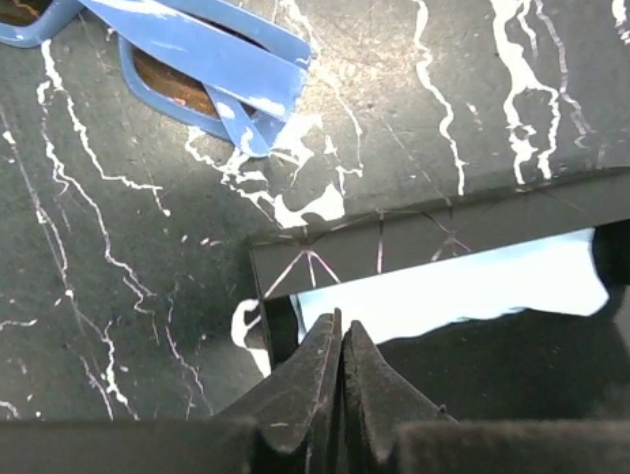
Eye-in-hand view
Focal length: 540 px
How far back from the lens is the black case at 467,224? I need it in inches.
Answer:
Close to 7.6 in.
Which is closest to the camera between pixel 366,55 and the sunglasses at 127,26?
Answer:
It's the sunglasses at 127,26.
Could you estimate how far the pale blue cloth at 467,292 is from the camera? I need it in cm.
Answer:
21.6 cm or so.
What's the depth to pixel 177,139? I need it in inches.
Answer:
The camera is 8.0 in from pixel 177,139.
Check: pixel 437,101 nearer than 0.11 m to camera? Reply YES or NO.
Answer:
NO.
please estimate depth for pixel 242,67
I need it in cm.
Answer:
18.1 cm, roughly.
